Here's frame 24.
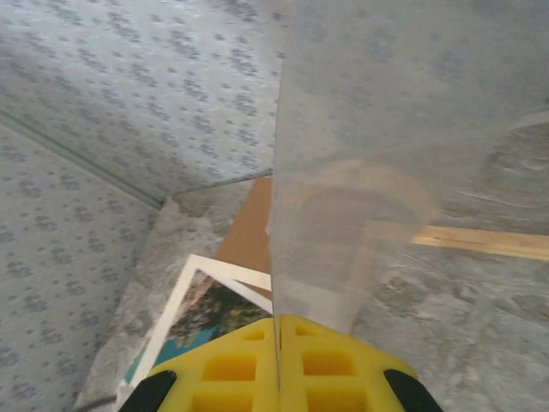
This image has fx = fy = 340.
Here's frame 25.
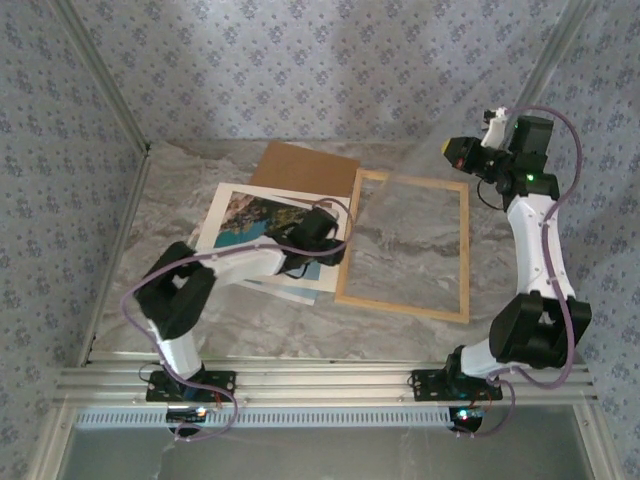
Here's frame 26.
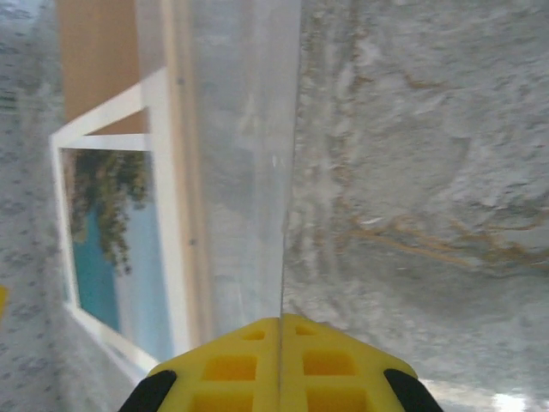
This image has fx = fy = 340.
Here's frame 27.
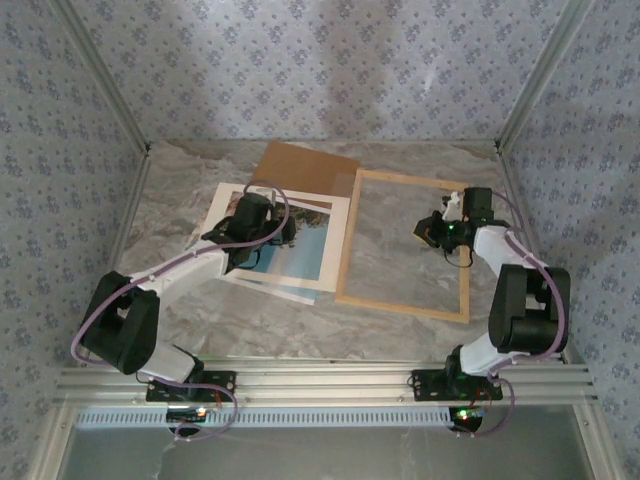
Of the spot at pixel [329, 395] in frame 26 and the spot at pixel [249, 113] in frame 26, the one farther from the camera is the spot at pixel [249, 113] in frame 26.
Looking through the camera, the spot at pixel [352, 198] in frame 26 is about 17 centimetres away.
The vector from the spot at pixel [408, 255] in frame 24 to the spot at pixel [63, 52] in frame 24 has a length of 62 centimetres.
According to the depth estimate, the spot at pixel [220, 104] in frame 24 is 56 centimetres from the camera.
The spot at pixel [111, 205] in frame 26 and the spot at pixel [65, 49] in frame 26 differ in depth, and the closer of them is the spot at pixel [111, 205] in frame 26.
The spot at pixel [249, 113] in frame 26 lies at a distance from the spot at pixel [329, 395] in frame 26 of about 19 centimetres.
